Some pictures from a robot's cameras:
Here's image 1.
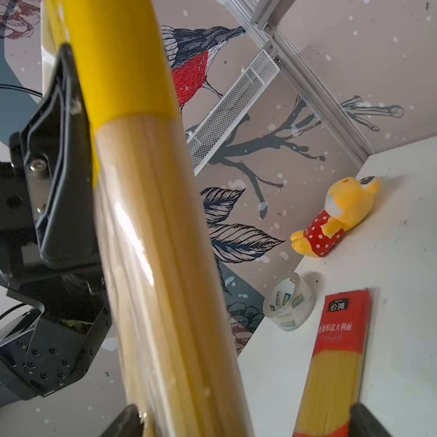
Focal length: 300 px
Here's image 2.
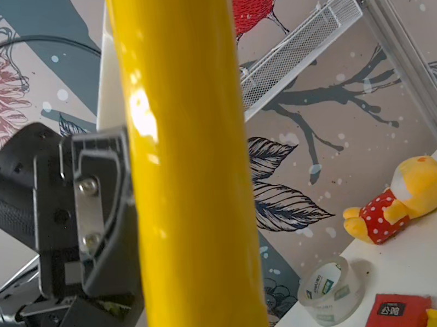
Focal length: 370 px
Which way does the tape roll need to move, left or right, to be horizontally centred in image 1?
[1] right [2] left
[2]
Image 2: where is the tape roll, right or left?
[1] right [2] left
[1]
